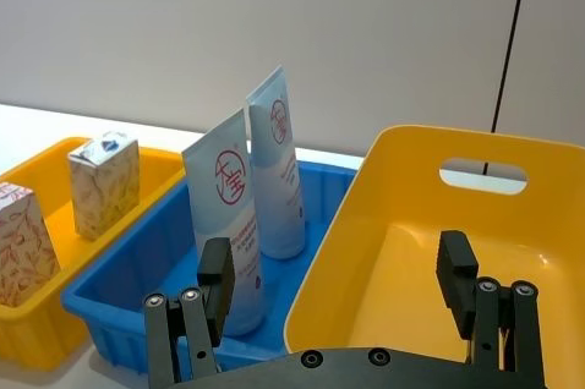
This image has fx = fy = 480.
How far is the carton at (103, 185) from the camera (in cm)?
45.1
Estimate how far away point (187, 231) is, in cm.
47.0
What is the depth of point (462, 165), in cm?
62.3
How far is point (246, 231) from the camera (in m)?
0.350
